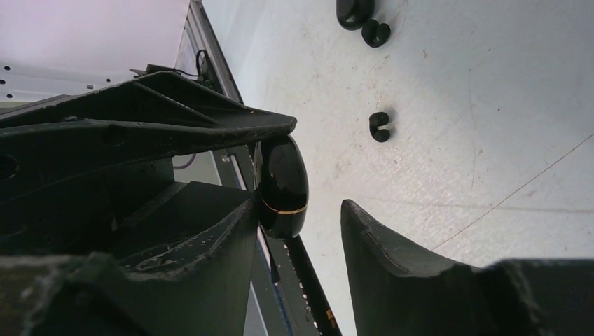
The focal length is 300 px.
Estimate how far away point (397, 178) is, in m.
0.260
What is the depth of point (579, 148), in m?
0.164
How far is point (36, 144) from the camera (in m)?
0.096
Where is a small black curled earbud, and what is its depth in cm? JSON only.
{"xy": [374, 31], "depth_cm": 26.7}
